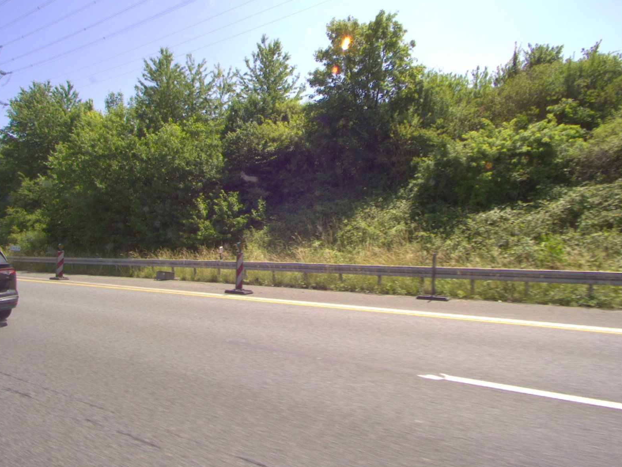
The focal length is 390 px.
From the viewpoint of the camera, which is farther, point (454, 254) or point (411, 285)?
point (454, 254)

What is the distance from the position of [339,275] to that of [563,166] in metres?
9.88

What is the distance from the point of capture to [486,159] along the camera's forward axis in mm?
16187

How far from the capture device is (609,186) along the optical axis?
13.8 meters

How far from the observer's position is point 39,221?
91.3 ft

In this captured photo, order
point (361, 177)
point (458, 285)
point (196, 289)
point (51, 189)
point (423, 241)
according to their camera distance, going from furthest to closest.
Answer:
point (51, 189), point (361, 177), point (423, 241), point (196, 289), point (458, 285)

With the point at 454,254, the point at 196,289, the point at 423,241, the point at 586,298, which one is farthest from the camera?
the point at 423,241

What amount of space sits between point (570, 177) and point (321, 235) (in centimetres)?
979

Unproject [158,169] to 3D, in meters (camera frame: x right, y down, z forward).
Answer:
(-8.46, -3.42, 21.05)

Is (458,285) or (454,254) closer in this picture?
(458,285)

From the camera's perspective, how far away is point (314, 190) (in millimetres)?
21414

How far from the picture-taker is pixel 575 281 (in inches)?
396

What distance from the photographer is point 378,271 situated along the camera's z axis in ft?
40.7

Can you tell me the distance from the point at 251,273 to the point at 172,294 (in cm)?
431

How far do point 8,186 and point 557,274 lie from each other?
4314 cm

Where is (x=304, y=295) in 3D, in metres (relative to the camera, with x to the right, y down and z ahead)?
(-0.20, 1.72, 11.11)

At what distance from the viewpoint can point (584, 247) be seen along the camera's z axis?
12389mm

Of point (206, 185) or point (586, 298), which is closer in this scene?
point (586, 298)

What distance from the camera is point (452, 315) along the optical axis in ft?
27.4

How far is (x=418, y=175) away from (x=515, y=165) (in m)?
3.75

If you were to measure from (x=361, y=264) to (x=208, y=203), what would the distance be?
10.4 metres

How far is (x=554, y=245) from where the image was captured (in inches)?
445

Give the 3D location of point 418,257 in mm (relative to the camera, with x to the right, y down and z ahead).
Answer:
(3832, 845, 14225)
